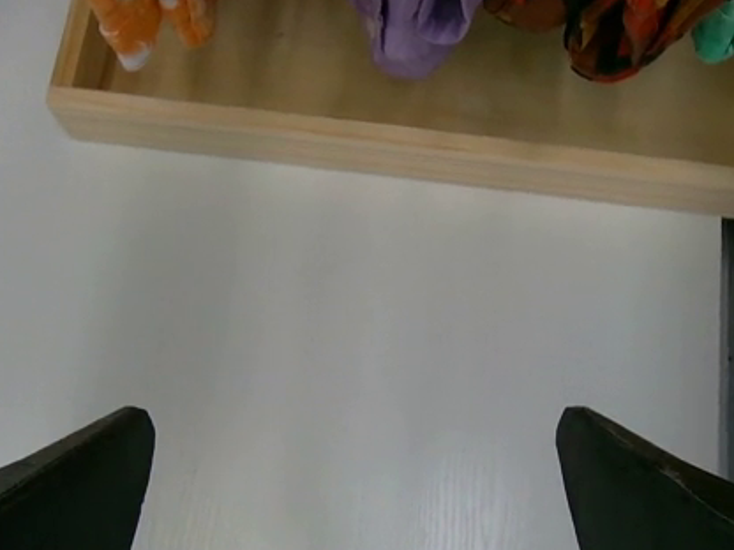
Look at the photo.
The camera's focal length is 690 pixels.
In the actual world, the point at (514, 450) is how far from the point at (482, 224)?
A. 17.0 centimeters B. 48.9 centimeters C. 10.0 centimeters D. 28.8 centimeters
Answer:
A
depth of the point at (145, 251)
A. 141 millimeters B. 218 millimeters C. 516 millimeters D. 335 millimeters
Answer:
C
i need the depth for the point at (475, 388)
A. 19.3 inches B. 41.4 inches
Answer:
A
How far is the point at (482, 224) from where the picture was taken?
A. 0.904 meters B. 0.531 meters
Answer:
B
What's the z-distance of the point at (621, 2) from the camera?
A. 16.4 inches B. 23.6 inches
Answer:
A
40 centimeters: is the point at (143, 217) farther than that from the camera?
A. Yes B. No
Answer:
A
